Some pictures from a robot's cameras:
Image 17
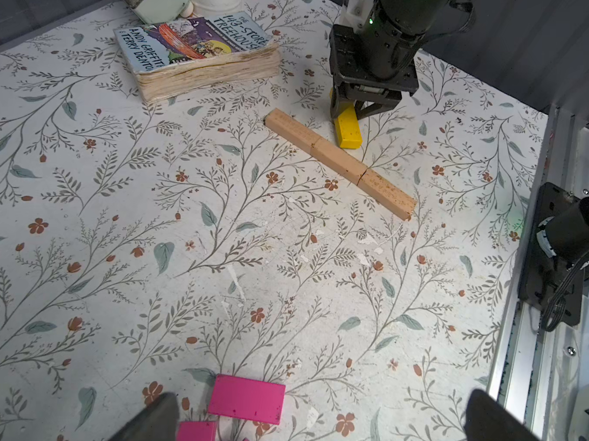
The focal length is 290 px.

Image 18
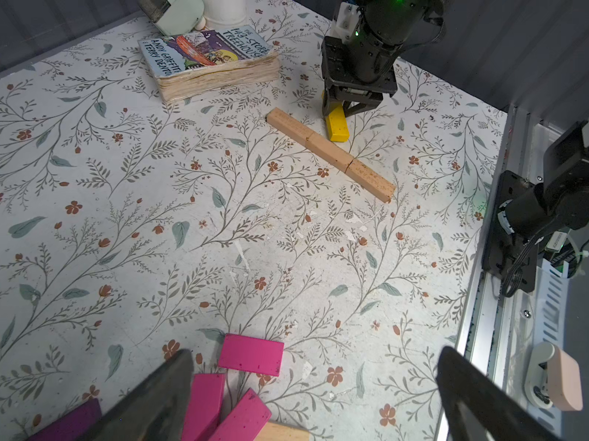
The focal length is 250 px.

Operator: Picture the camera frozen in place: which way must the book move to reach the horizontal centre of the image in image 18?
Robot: right
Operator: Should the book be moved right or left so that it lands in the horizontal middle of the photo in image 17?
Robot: right
